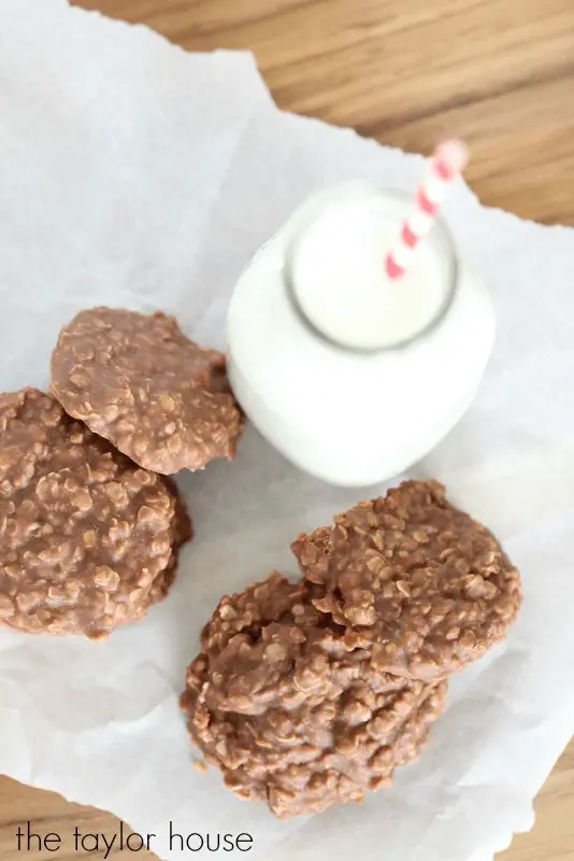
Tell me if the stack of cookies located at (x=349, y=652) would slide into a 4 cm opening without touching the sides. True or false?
false
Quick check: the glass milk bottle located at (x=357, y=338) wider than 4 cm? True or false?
true
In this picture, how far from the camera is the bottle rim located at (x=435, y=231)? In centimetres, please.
around 35.1 cm
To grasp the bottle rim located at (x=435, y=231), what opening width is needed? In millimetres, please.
around 43 mm
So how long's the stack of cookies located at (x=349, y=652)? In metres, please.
around 0.101 m
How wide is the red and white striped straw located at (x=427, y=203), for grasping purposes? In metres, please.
around 0.006 m
